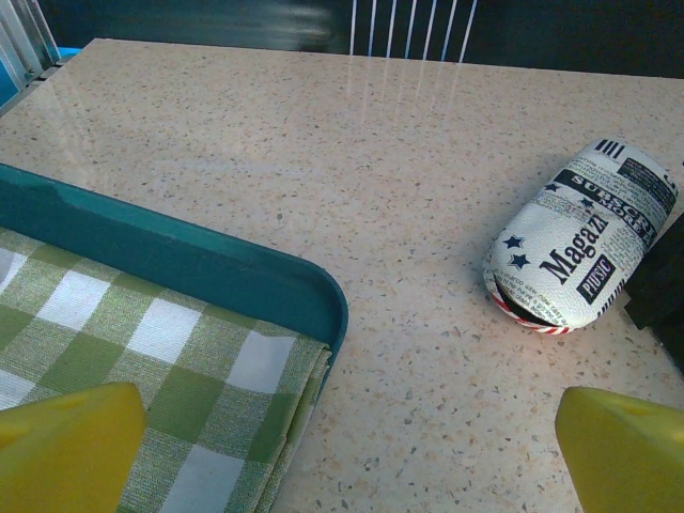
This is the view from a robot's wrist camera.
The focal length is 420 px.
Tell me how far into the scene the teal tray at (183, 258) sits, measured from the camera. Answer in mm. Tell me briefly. Close to 217 millimeters.
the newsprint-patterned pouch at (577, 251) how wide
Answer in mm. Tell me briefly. Best guess: 57 millimeters.
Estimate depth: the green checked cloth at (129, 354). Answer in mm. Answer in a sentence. I'd say 174 millimeters.
